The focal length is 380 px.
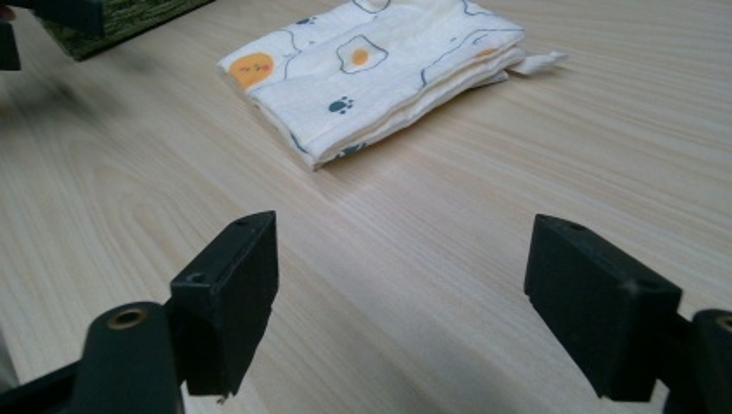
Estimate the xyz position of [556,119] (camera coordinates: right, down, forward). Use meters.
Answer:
(0.100, -0.046, 0.196)

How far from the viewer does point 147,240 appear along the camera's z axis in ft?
0.60

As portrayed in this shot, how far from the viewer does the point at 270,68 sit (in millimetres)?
248

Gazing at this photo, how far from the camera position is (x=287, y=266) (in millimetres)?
162

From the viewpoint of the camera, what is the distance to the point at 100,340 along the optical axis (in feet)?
0.19

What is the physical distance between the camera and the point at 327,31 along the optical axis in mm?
263

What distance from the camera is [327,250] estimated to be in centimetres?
16.4

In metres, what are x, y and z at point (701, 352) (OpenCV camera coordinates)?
(0.049, 0.021, 0.054)

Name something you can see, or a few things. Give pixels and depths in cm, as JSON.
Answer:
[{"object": "cloth", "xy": [380, 64], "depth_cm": 22.8}]

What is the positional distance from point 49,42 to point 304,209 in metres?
0.36

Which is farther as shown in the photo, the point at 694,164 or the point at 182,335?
the point at 694,164

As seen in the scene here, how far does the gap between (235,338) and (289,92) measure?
6.92 inches

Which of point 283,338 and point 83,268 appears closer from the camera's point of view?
point 283,338

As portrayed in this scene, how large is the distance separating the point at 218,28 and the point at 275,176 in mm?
204

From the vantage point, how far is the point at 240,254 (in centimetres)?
7.4

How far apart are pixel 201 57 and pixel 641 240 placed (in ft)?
1.01

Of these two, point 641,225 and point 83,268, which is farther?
point 83,268

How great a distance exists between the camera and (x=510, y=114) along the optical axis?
0.668 ft
